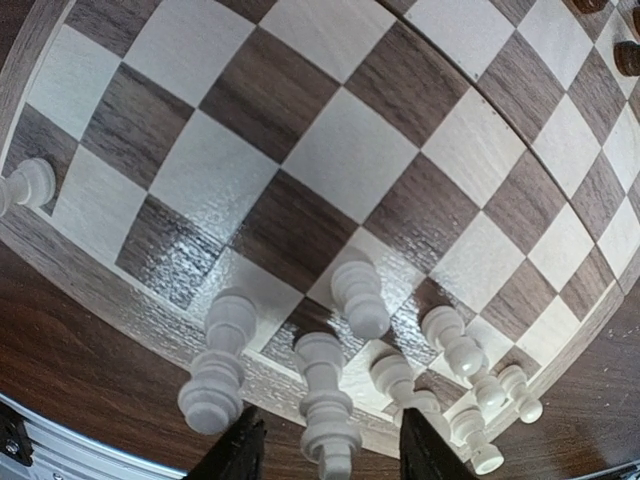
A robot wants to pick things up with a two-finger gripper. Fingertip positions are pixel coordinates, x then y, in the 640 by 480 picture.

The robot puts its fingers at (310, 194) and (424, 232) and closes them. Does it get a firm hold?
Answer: No

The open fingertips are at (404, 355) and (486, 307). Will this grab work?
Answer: Yes

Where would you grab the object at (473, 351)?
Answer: [[404, 319], [479, 342]]

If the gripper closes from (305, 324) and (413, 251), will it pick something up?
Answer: Yes

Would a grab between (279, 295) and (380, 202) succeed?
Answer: No

